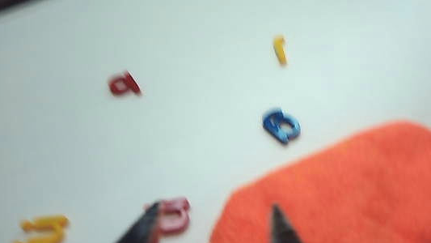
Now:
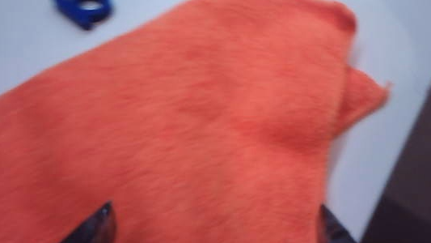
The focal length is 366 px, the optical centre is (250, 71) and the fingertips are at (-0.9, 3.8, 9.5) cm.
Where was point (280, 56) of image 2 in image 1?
[429, 183]
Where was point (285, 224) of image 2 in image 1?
out of view
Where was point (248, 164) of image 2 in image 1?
out of view
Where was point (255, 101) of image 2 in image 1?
[412, 216]
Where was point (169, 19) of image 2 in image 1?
[347, 147]
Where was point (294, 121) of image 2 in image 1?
out of view
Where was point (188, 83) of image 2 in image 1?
[364, 195]
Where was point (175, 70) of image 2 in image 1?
[355, 184]
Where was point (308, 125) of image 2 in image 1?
out of view
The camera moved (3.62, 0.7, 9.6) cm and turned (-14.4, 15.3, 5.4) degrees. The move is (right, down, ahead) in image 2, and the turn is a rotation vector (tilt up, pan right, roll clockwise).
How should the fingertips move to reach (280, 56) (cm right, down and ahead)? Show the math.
Same point in image 1: (429, 183)
Lens distortion: small
Corrected for the turn = (429, 183) rotated by (14.4, -15.3, -5.4) degrees = (319, 71)
Disparity in x = 319 − 280 = 39 px
Pixels from centre = 319 − 250 = 69 px
Depth = (focal length × move right − pixels from centre × move ahead) / disparity = (366 × 3.62 − 69 × 9.6) / 39 = (1324.92 − 662.4) / 39 = 662.52 / 39 = 17.0 cm
Right of the camera = (x − centre x) × depth / focal length = (280 − 250) × 17.0 / 366 = 1.4 cm
Down from the camera = (y − centre y) × depth / focal length = (56 − 71) × 17.0 / 366 = -0.7 cm
From the fingertips = (right, down, depth) − fingertips = (1.4, -0.7, 17.0) − (-0.9, 3.8, 9.5) = (2.3, -4.5, 7.5) cm
Between the fingers? no
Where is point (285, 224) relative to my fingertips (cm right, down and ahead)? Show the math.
Same point in image 1: out of view, so can't triangulate
Depth by eye ≈ 12.9 cm
Right of the camera = (x − centre x) × depth / focal length = (285 − 250) × 12.9 / 366 = 1.2 cm
Down from the camera = (y − centre y) × depth / focal length = (224 − 71) × 12.9 / 366 = 5.4 cm
From the fingertips = (right, down, depth) − fingertips = (1.2, 5.4, 12.9) − (-0.9, 3.8, 9.5) = (2.1, 1.6, 3.4) cm
Between the fingers? no
